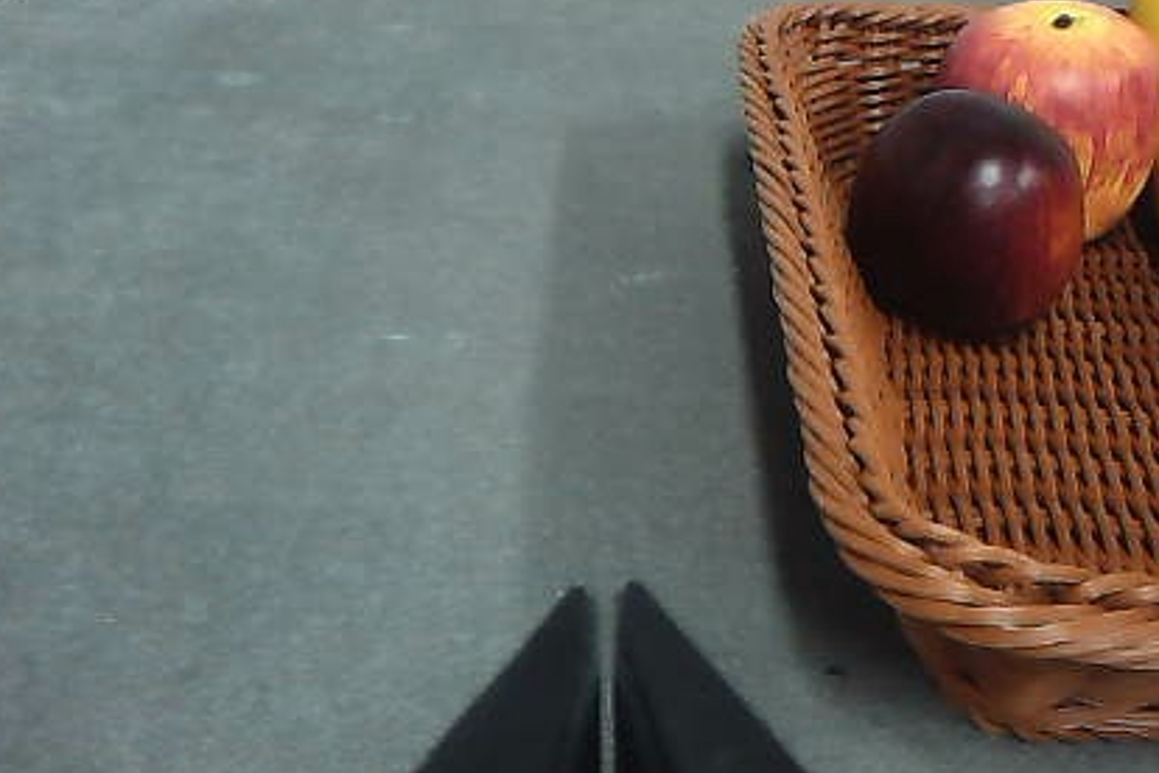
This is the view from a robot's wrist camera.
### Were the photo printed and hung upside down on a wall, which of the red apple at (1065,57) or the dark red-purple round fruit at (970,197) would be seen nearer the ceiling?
the dark red-purple round fruit

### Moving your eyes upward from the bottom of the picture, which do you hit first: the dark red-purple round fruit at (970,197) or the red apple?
the dark red-purple round fruit

